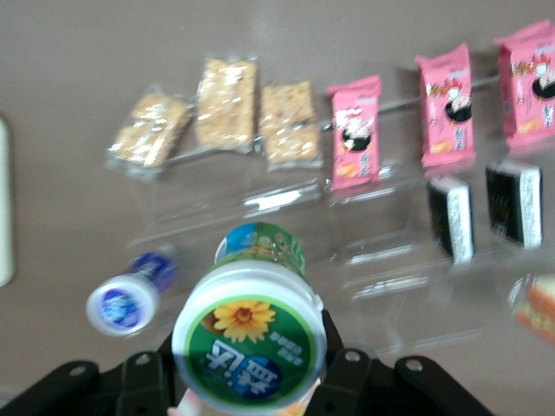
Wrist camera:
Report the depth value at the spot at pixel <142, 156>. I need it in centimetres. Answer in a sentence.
The spot at pixel <142, 156> is at a depth of 40.4 cm.
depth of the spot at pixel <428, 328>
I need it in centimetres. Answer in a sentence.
The spot at pixel <428, 328> appears at a camera distance of 49.1 cm.
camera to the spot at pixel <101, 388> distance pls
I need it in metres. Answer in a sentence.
The spot at pixel <101, 388> lies at roughly 0.100 m from the camera.
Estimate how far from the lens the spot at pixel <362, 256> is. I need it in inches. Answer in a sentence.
In camera coordinates, the spot at pixel <362, 256> has a depth of 18.5 in.
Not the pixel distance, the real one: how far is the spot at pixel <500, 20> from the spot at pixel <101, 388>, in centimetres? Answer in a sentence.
Measured point to point, the spot at pixel <500, 20> and the spot at pixel <101, 388> are 51.6 cm apart.
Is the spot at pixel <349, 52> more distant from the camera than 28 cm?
yes
